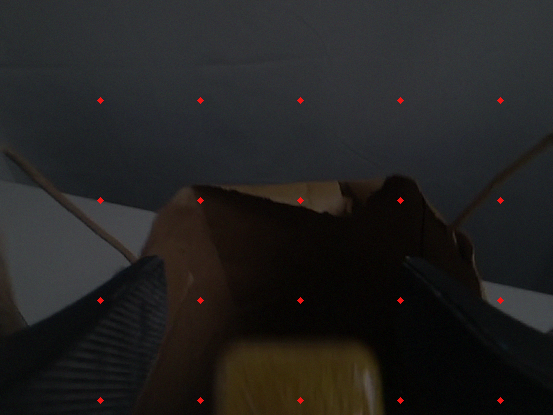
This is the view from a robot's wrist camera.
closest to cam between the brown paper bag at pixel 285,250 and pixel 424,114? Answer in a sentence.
The brown paper bag at pixel 285,250 is closer to the camera.

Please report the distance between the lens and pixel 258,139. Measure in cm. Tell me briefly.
79.8 centimeters.

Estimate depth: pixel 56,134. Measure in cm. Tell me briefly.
Maybe 91.6 centimeters.

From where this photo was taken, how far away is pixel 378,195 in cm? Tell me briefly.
26.3 centimeters, roughly.

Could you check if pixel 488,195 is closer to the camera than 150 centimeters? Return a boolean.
True

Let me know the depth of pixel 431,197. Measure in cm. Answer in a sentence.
Pixel 431,197 sits about 78.6 centimeters away.

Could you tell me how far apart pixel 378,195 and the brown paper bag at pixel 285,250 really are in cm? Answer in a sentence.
I'd say 8.0 centimeters.

